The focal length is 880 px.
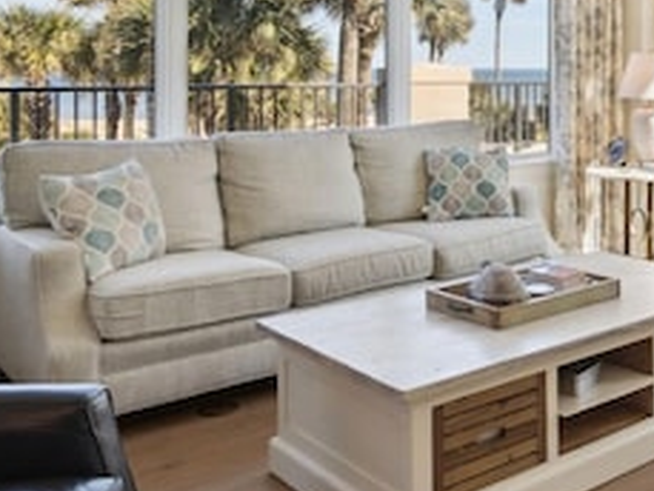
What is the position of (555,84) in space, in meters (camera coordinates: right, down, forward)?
(1.37, -0.96, 5.14)

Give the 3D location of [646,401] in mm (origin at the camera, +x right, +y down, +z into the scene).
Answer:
(984, 488, 2677)

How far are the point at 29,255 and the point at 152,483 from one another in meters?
0.87

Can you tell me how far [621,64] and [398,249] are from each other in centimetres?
239

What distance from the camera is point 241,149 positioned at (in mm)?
3980

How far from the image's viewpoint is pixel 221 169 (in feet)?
13.0

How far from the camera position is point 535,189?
475 centimetres

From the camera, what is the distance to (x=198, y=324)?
330cm

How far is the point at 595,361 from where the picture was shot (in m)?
2.80

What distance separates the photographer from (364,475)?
2437 mm

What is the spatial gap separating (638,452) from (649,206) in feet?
9.10

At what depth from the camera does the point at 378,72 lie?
476cm

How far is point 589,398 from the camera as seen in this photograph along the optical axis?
2551mm

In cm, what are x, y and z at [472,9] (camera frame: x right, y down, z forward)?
(84, -137, 503)

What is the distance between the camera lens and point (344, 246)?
3.68 metres

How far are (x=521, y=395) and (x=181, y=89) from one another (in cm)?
243
